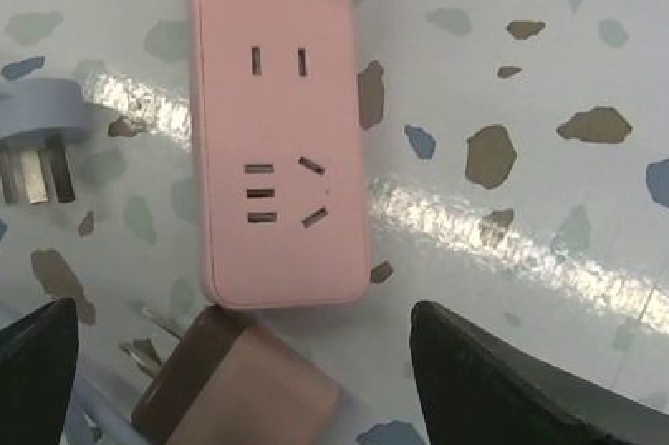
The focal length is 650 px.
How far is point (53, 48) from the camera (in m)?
0.221
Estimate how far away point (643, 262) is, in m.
0.183
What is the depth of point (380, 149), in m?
0.198
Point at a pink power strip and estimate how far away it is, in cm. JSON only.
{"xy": [274, 88], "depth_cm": 17.2}
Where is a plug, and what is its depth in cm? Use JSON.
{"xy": [24, 121], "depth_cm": 18.5}
